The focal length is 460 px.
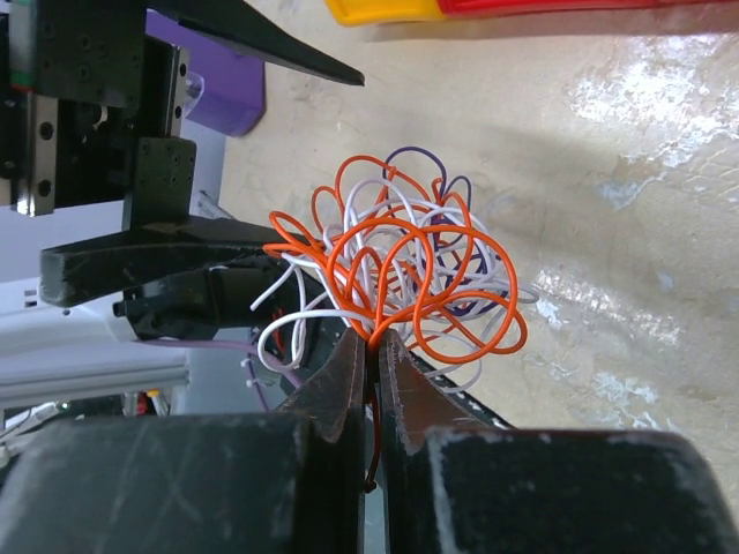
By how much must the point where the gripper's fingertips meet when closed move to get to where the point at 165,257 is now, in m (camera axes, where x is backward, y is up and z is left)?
(-0.041, 0.029, 0.088)

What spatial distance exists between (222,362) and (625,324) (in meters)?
0.546

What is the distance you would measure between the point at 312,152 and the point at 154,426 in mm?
436

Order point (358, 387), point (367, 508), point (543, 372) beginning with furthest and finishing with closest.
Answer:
1. point (367, 508)
2. point (543, 372)
3. point (358, 387)

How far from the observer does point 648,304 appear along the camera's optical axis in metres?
0.207

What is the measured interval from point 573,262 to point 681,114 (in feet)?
0.264

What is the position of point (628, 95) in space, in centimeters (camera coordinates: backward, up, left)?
(-21.2, 8.9, -11.8)

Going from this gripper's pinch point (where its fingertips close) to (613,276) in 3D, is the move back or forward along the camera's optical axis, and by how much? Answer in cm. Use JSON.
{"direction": "forward", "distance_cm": 7.0}

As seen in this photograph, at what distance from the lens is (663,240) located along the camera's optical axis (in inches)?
7.93

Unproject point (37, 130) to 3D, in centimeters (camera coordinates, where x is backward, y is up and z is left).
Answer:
(-15.3, 5.2, 11.6)

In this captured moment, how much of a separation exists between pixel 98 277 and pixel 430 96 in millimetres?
241

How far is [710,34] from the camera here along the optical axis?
0.612 feet

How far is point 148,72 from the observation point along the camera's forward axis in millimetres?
199

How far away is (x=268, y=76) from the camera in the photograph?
522 millimetres

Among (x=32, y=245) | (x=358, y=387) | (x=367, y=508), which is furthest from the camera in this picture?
(x=32, y=245)

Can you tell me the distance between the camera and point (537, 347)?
0.252 metres

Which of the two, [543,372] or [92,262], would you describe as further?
[543,372]

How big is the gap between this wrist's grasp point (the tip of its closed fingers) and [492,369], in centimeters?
15.0

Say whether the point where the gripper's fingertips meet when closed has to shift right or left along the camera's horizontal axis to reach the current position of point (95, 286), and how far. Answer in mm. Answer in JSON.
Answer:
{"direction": "left", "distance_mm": 104}

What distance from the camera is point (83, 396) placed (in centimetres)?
66.7

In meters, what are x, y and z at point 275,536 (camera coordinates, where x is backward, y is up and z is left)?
(-0.032, -0.018, 0.007)

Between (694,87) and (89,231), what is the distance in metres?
0.692

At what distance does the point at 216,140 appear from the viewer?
66.4 centimetres

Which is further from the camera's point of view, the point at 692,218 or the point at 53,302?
the point at 692,218

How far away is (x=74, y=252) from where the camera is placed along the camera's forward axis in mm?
159

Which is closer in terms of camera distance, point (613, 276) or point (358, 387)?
point (358, 387)

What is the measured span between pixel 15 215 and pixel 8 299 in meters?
0.297
